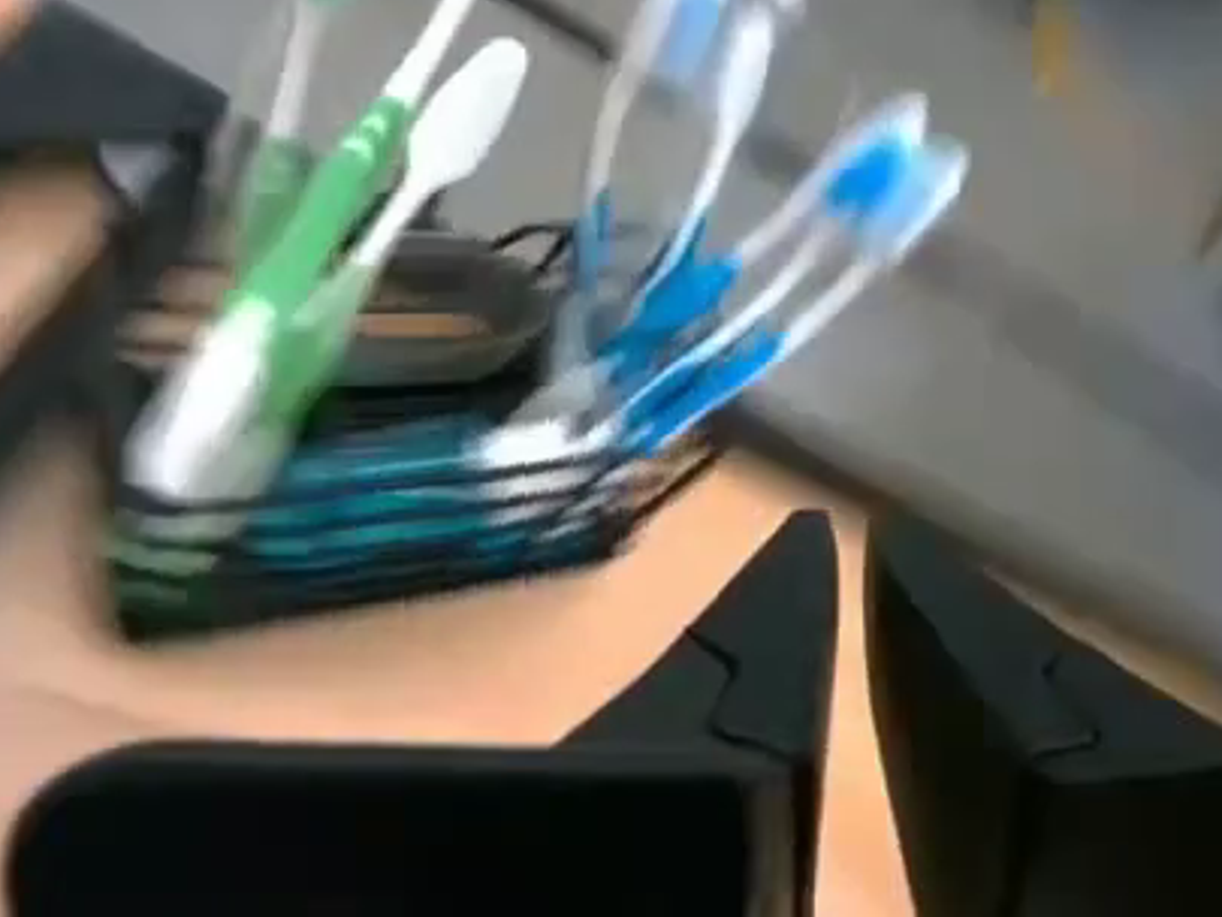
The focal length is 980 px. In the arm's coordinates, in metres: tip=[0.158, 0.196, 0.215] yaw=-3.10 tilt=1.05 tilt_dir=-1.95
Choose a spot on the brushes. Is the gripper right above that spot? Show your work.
Brushes: at (689, 230)
Where the gripper would land: (308, 817)
Offset right in the image ≈ 0.039 m
Offset up in the image ≈ 0.141 m
Image right, in the arm's axes = (cos(yaw), sin(yaw)) = (cos(-3.10), sin(-3.10)) = (-0.999, -0.042)
Image up, in the arm's axes = (-sin(yaw), cos(yaw)) = (0.042, -0.999)
Move = offset right * image right + offset up * image up = 0.039 * (-0.999, -0.042) + 0.141 * (0.042, -0.999) = (-0.033, -0.142) m
New position = tip + move = (0.158, 0.196) + (-0.033, -0.142) = (0.125, 0.054) m
Distance to move = sqrt((-0.033)^2 + (-0.142)^2) = 0.146 m
Lined up (within 0.02 m)? 0.146 >= 0.02, so no
